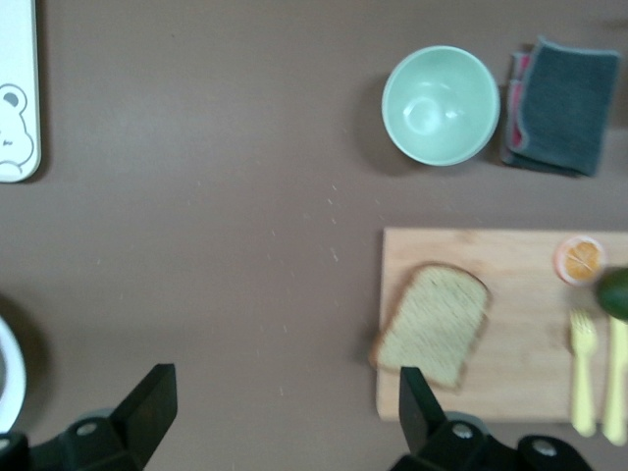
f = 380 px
Question: Camera-to-spot at (286, 165) range, in mm? Format: JSON
Answer: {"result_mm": 456}

Question: What's the depth of the spot at (130, 110) in this frame, in mm? Format: JSON
Answer: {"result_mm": 448}

Question: In this picture, how far from the camera is the spot at (56, 390), in mm? Format: JSON
Answer: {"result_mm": 482}

Question: Along the viewing direction, how far away is the spot at (382, 399), in mm? Format: JSON
Answer: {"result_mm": 474}

Question: The spot at (598, 62) — depth, in mm? Format: JSON
Answer: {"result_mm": 433}

Question: Compute the depth of the spot at (76, 245) in camera coordinates. I need it in mm. Format: JSON
Answer: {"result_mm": 464}

Question: Estimate the distance from the camera to the spot at (153, 36). I need it in mm. Format: JSON
Answer: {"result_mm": 439}

